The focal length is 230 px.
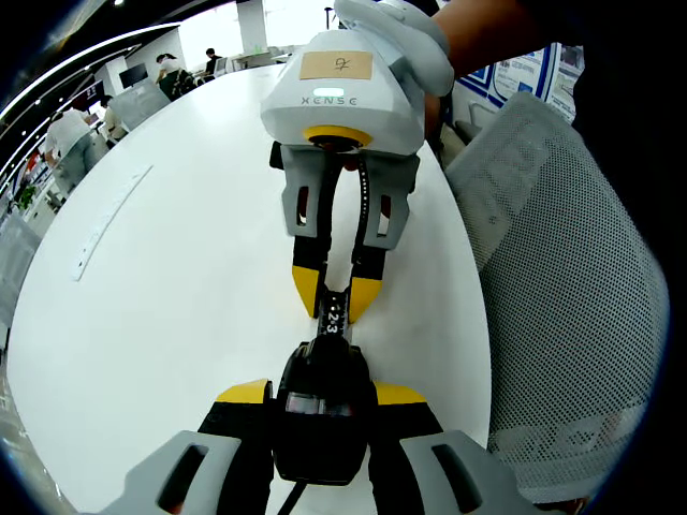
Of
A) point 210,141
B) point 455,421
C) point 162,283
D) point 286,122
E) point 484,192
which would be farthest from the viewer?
point 210,141

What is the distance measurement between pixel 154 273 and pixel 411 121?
291 mm

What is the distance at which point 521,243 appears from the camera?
188 mm

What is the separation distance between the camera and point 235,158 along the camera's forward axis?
326mm

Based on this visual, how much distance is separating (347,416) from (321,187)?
14.0 centimetres

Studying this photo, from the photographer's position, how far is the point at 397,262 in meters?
0.219

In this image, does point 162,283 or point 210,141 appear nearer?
point 162,283

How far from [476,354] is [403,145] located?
184 mm

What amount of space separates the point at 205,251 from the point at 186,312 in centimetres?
7.4

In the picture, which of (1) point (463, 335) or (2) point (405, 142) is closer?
(2) point (405, 142)

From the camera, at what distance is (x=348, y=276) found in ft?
0.691

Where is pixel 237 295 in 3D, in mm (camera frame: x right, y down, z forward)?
(-90, 22, 201)

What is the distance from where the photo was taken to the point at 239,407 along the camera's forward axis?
0.244 ft

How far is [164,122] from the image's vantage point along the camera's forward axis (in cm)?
55.1

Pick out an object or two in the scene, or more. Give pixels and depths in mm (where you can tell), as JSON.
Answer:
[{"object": "mesh chair", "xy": [558, 302]}, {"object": "black tape measure", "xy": [323, 412], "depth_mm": 79}]

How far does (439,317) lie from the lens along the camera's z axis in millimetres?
189

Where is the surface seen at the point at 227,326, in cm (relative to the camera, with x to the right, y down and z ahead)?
(-9.6, 4.9, 18.5)

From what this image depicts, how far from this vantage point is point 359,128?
7.4cm
